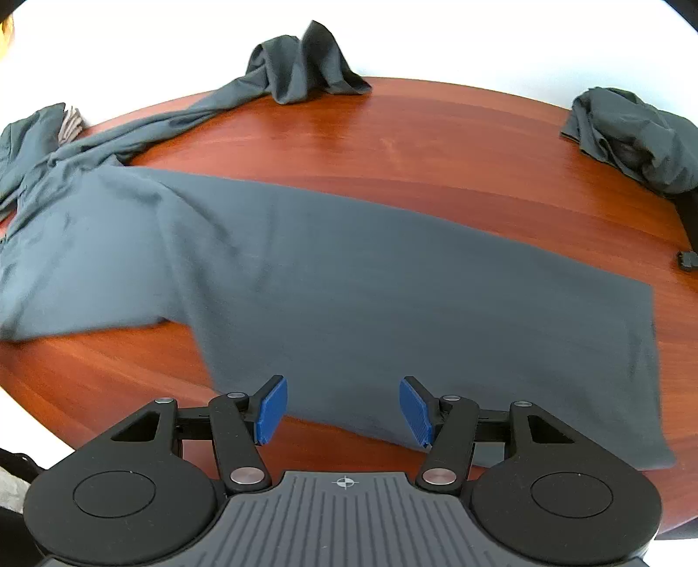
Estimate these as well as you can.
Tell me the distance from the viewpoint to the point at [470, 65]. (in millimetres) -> Approximately 449 millimetres
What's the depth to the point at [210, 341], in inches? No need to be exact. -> Approximately 9 inches
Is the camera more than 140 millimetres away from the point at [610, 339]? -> Yes
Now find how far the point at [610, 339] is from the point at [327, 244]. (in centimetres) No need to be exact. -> Approximately 27 centimetres
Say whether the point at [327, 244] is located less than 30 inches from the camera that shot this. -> Yes
